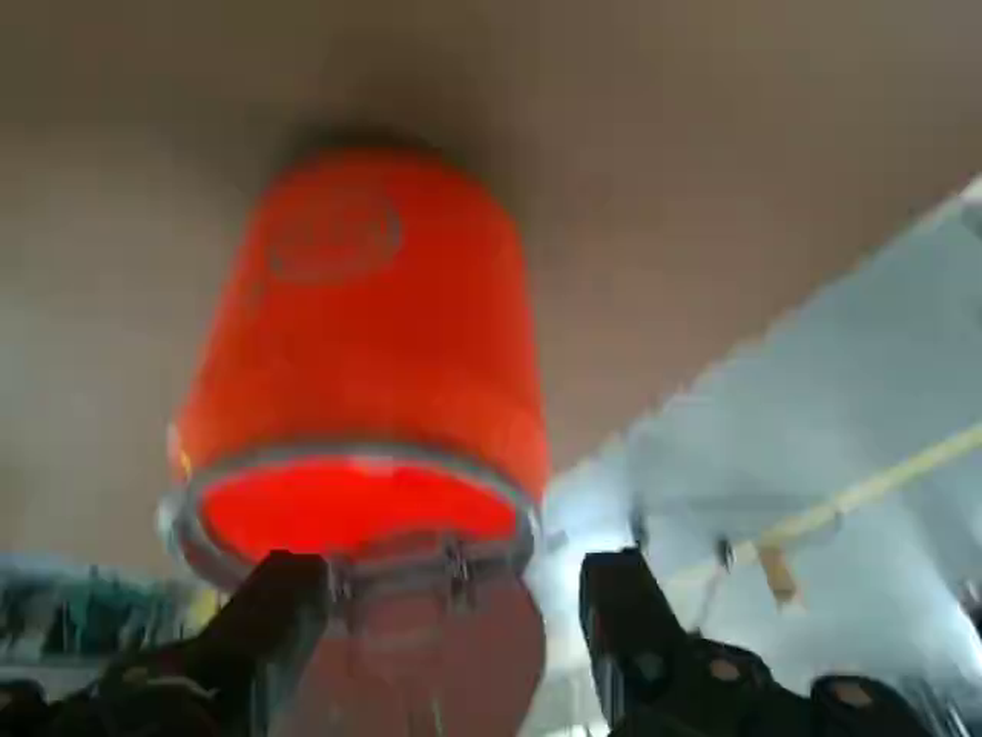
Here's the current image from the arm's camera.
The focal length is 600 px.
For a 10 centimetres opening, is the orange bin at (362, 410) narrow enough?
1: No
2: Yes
1: No
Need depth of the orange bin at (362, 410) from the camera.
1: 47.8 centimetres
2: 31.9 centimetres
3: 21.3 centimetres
3: 21.3 centimetres
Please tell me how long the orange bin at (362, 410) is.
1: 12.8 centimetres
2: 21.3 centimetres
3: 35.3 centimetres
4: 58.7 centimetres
2: 21.3 centimetres
